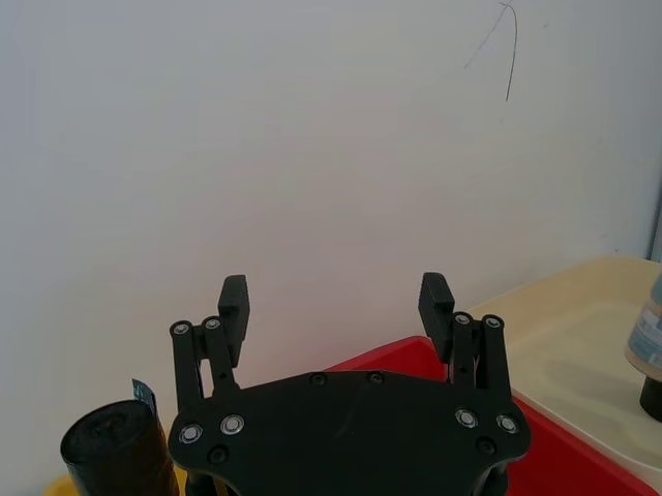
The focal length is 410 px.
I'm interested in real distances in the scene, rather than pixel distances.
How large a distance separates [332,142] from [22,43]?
257mm

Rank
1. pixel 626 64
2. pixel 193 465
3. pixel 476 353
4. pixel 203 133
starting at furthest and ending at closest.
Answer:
1. pixel 626 64
2. pixel 203 133
3. pixel 476 353
4. pixel 193 465

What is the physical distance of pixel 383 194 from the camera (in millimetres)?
461

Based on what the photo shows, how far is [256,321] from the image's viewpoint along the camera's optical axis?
16.66 inches

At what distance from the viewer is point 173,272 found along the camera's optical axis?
0.37 meters

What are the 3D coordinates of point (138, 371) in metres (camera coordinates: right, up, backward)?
(-0.179, -0.114, -0.377)

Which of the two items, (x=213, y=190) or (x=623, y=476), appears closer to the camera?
(x=623, y=476)

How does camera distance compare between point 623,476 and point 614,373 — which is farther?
point 614,373

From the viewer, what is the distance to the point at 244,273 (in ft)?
1.32

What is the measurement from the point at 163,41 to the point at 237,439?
32.3 centimetres

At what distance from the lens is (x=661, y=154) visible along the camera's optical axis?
26.91 inches

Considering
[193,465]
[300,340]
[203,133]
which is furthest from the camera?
[300,340]

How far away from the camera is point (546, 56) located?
507 millimetres

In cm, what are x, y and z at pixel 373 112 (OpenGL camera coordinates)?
(4.6, 14.4, -42.6)

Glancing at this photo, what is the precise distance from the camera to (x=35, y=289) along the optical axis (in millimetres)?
319

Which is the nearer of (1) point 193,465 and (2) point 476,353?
(1) point 193,465

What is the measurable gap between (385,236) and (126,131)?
28.6 centimetres

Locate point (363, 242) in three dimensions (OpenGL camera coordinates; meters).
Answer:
(0.038, 0.008, -0.464)

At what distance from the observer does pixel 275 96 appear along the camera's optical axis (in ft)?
1.23

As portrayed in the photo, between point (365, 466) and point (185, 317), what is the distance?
1.053 feet

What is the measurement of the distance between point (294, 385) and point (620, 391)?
534 millimetres

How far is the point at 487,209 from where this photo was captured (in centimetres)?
54.9

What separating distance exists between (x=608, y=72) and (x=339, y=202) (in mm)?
448
